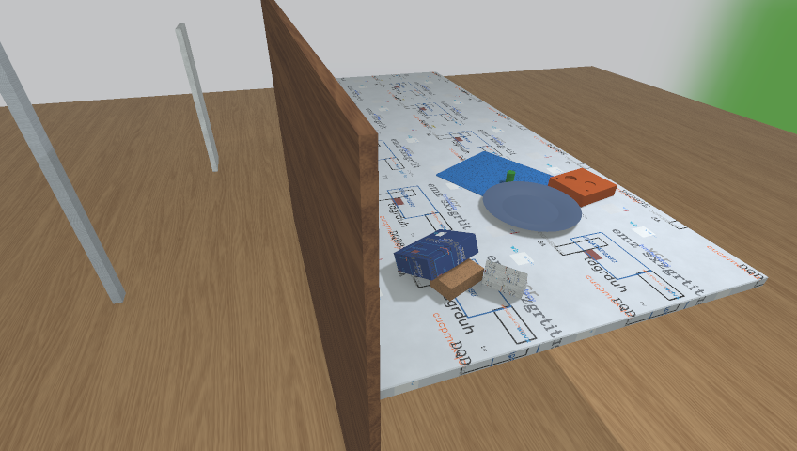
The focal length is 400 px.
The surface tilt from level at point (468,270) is 0 degrees.
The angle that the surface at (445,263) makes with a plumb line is 23 degrees.
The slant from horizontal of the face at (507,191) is 15 degrees.
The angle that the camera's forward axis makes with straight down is 56 degrees.
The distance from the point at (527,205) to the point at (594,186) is 9 inches.
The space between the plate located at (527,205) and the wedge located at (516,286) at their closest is 7 inches.
